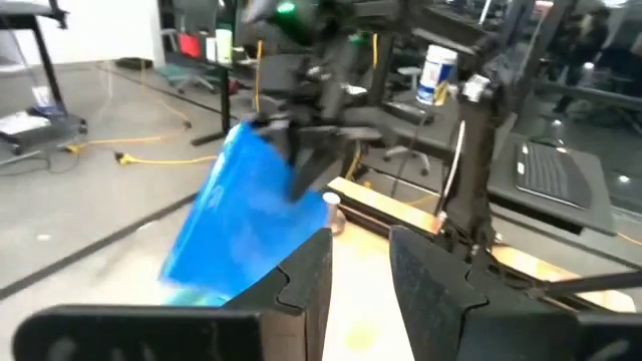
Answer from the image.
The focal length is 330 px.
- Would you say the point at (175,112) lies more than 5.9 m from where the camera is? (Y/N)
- N
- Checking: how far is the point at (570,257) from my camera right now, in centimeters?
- Close to 222.5 cm.
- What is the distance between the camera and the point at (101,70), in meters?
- It's about 4.592 m away.
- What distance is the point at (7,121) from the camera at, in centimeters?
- It's about 259.6 cm away.
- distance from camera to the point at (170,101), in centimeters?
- Roughly 390.6 cm from the viewpoint.
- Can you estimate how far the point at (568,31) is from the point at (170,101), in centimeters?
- It comes to 422.8 cm.
